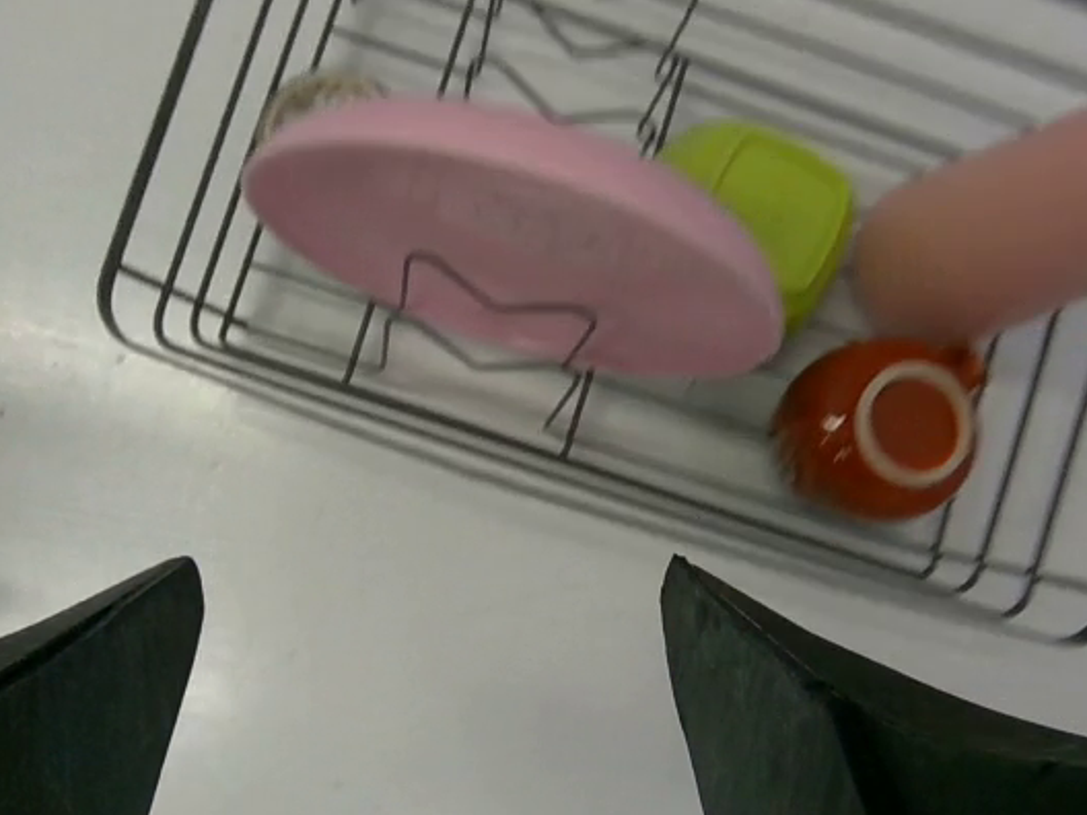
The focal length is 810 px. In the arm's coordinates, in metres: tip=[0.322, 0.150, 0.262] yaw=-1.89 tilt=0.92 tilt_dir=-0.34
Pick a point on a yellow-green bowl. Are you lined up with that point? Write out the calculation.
Yellow-green bowl: at (791, 196)
Going straight down, the gripper lands at: (435, 539)
Offset right in the image ≈ 0.155 m
Offset up in the image ≈ 0.150 m
Image right, in the arm's axes = (cos(yaw), sin(yaw)) = (cos(-1.89), sin(-1.89)) = (-0.314, -0.949)
Image up, in the arm's axes = (-sin(yaw), cos(yaw)) = (0.949, -0.314)
Move = offset right * image right + offset up * image up = 0.155 * (-0.314, -0.949) + 0.150 * (0.949, -0.314) = (0.094, -0.194) m
Goal = tip + move = (0.322, 0.150) + (0.094, -0.194) = (0.416, -0.044) m
Length of the move = sqrt(0.094^2 + (-0.194)^2) = 0.216 m
Lined up (within 0.02 m)? 0.216 >= 0.02, so no
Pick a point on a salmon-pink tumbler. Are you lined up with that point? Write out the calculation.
Salmon-pink tumbler: at (978, 247)
Going straight down, the gripper lands at: (435, 539)
Offset right in the image ≈ 0.221 m
Offset up in the image ≈ 0.122 m
Image right, in the arm's axes = (cos(yaw), sin(yaw)) = (cos(-1.89), sin(-1.89)) = (-0.314, -0.949)
Image up, in the arm's axes = (-sin(yaw), cos(yaw)) = (0.949, -0.314)
Move = offset right * image right + offset up * image up = 0.221 * (-0.314, -0.949) + 0.122 * (0.949, -0.314) = (0.046, -0.248) m
Goal = tip + move = (0.322, 0.150) + (0.046, -0.248) = (0.368, -0.098) m
Length of the move = sqrt(0.046^2 + (-0.248)^2) = 0.252 m
Lined up (within 0.02 m)? 0.252 >= 0.02, so no
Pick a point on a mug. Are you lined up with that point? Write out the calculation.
Mug: at (878, 418)
Going straight down, the gripper lands at: (435, 539)
Offset right in the image ≈ 0.185 m
Offset up in the image ≈ 0.053 m
Image right, in the arm's axes = (cos(yaw), sin(yaw)) = (cos(-1.89), sin(-1.89)) = (-0.314, -0.949)
Image up, in the arm's axes = (-sin(yaw), cos(yaw)) = (0.949, -0.314)
Move = offset right * image right + offset up * image up = 0.185 * (-0.314, -0.949) + 0.053 * (0.949, -0.314) = (-0.008, -0.192) m
Goal = tip + move = (0.322, 0.150) + (-0.008, -0.192) = (0.314, -0.042) m
Length of the move = sqrt((-0.008)^2 + (-0.192)^2) = 0.192 m
Lined up (within 0.02 m)? 0.192 >= 0.02, so no
